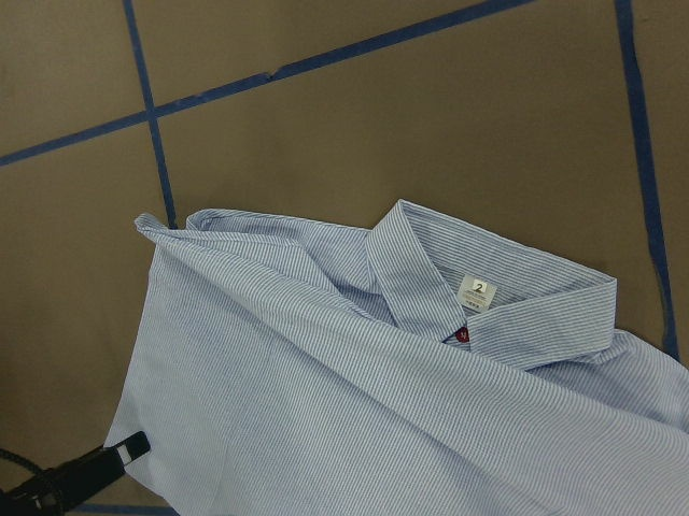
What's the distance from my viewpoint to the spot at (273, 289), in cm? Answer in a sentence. The estimated depth of the spot at (273, 289) from the camera is 41.3 cm.
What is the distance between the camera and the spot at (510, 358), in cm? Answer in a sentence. The spot at (510, 358) appears at a camera distance of 37.5 cm.
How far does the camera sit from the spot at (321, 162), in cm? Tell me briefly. The spot at (321, 162) is at a depth of 41.0 cm.
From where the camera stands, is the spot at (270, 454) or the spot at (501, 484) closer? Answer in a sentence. Of the spot at (270, 454) and the spot at (501, 484), nearest the camera position is the spot at (501, 484).
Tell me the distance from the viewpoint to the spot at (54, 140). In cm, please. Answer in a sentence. The picture puts the spot at (54, 140) at a depth of 50.1 cm.
